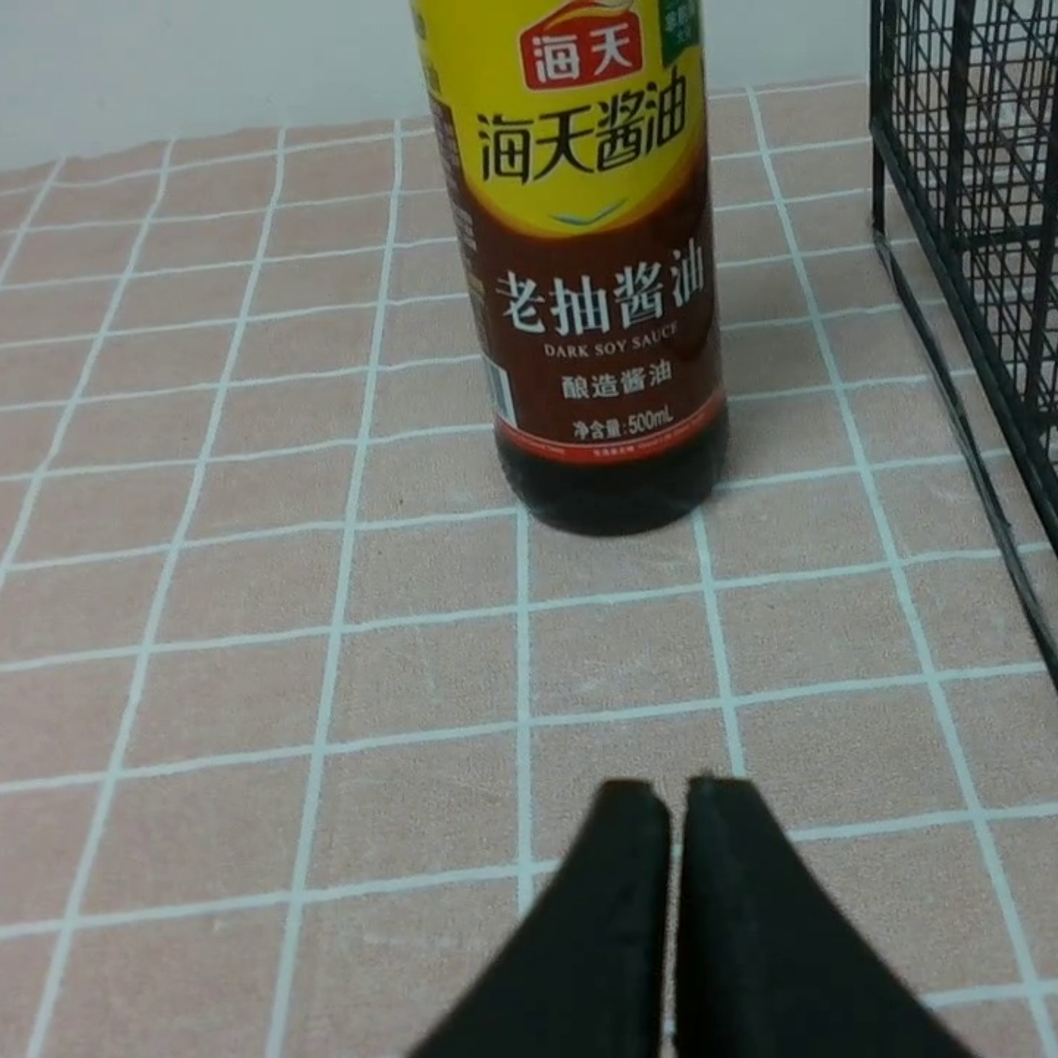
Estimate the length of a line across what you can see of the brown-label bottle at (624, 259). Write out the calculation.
Real span ≈ 6.3 cm
Endpoints: (463, 270), (712, 254)
Apparent span = √((712 - 463)² + (270 - 254)²) = 250 px
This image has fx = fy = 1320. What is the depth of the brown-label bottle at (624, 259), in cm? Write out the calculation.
Depth = focal length · real span / apparent span = 1320 · 6.3 / 250 = 33.3 cm
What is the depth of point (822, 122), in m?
0.59
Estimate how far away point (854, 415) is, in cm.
41.8
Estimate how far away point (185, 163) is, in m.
0.60
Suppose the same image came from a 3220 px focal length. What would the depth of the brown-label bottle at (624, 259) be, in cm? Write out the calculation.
Depth = focal length · real span / apparent span = 3220 · 6.3 / 250 = 81.1 cm
